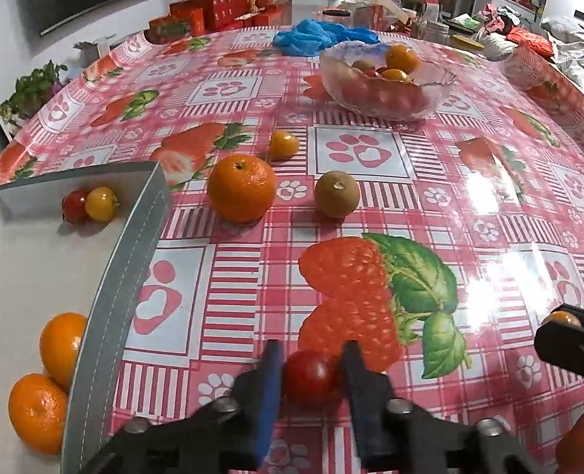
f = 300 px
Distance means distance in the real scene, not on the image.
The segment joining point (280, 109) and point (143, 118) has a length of 14.6 centimetres.
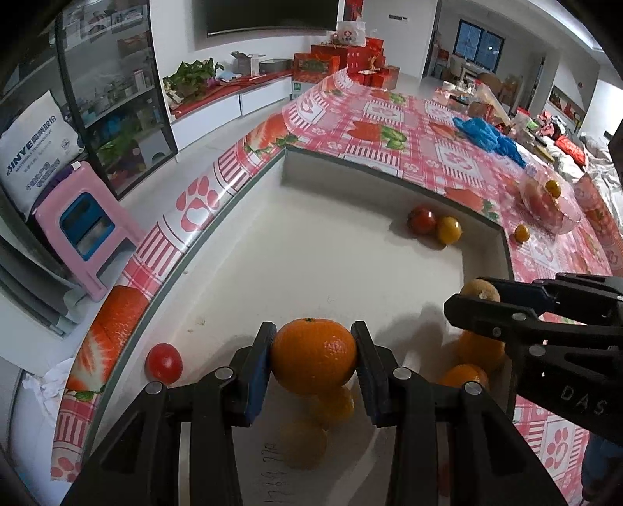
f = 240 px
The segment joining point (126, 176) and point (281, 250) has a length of 132.7 centimetres.
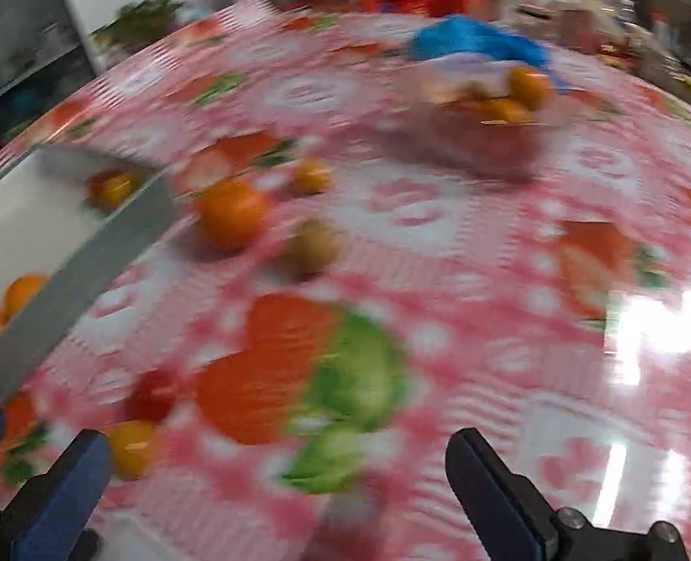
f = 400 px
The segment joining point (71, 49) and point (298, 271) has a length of 153.9 centimetres.
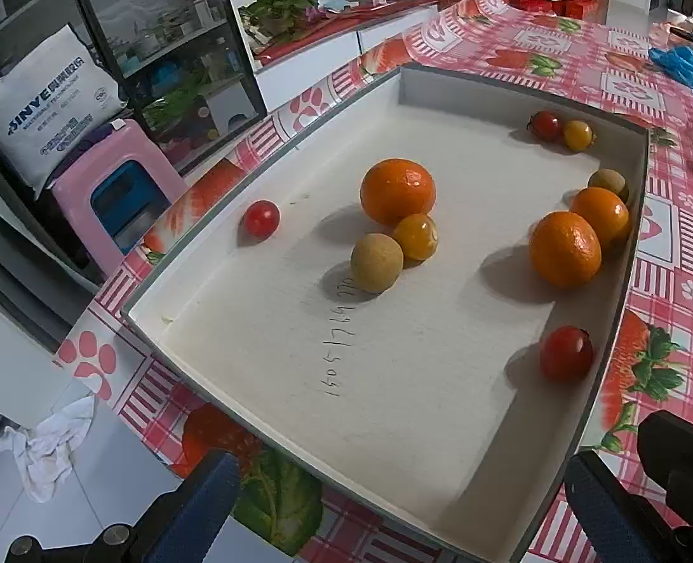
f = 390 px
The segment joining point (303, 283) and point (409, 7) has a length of 201.6 centimetres.
